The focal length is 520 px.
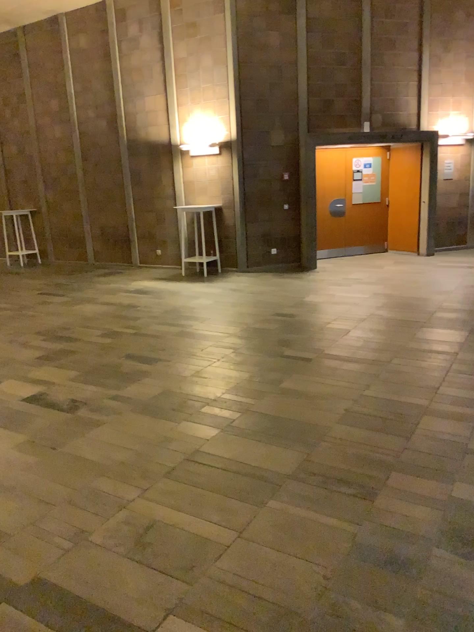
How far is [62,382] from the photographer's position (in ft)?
13.9

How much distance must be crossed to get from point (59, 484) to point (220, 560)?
1.06 meters

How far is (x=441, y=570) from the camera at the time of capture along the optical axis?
204 cm

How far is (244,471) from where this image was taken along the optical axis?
2.80 metres

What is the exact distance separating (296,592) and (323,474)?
0.84 metres

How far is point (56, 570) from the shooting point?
2139 mm

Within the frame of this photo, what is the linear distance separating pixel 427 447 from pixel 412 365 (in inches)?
52.1

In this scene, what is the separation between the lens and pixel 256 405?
364 cm

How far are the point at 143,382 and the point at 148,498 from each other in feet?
5.29

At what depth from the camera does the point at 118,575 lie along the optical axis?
2.09m

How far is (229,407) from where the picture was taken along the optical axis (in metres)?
3.62

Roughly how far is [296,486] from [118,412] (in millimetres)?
1485

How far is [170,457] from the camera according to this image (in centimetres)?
298

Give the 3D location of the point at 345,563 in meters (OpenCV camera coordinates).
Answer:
(0.44, 1.02, 2.10)

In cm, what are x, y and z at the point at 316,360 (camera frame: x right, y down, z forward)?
(68, 44, 446)

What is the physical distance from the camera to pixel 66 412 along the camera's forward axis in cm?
365

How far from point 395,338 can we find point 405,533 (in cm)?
282

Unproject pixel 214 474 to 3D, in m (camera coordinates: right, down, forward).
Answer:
(-0.11, 0.88, 2.79)
